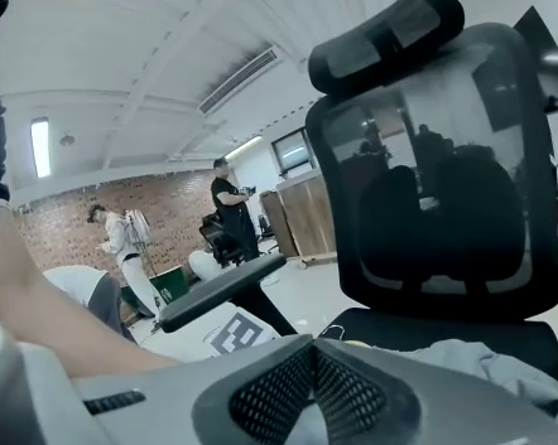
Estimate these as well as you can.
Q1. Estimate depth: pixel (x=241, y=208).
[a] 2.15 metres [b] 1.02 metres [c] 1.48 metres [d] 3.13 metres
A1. [a]

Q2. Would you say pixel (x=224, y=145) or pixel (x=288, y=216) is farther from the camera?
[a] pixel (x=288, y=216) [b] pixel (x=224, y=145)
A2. [b]

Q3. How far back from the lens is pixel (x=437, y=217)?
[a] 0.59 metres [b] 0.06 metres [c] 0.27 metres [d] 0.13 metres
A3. [c]

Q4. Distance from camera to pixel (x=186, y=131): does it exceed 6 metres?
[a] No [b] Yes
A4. [a]

